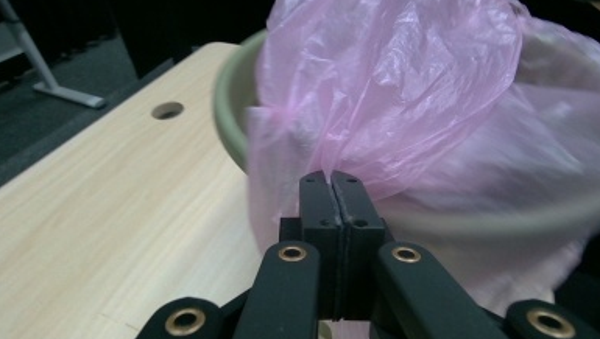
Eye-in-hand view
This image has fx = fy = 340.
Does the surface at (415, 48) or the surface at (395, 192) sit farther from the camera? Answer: The farther one is the surface at (415, 48).
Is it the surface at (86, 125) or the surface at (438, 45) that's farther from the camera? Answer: It's the surface at (86, 125).
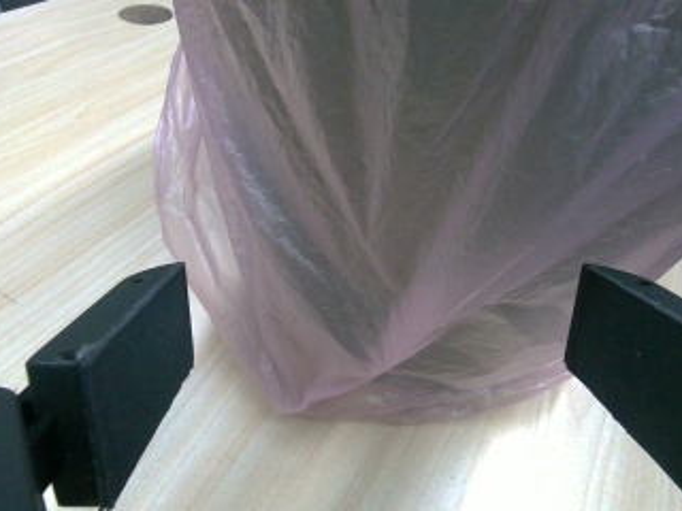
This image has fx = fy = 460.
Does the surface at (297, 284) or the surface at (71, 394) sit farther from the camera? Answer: The farther one is the surface at (297, 284).
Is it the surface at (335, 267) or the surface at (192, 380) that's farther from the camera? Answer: It's the surface at (192, 380).
